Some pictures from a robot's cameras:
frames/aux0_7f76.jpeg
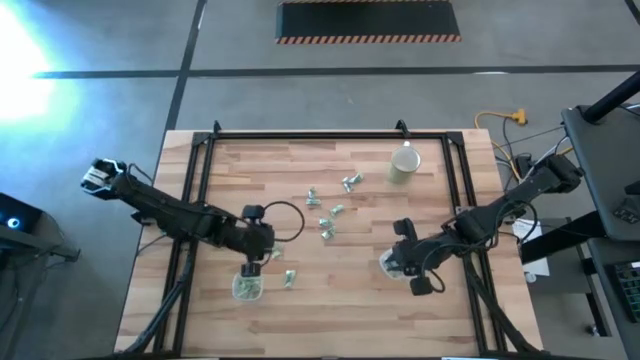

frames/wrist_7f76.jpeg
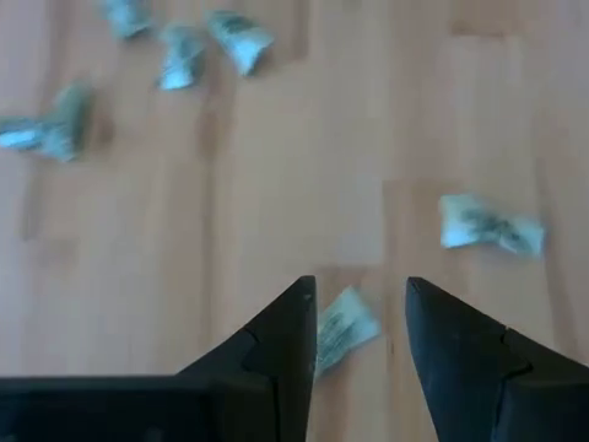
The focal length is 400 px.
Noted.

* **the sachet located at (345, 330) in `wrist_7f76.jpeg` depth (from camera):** 0.211 m
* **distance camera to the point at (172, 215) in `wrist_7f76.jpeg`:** 0.241 m
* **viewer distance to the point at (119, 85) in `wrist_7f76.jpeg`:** 0.264 m
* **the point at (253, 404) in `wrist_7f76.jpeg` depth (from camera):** 0.048 m
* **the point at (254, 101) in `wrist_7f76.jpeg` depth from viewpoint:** 0.248 m
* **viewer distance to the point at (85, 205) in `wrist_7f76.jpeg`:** 0.250 m
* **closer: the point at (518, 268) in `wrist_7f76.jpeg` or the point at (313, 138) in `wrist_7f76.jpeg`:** The point at (518, 268) in `wrist_7f76.jpeg`
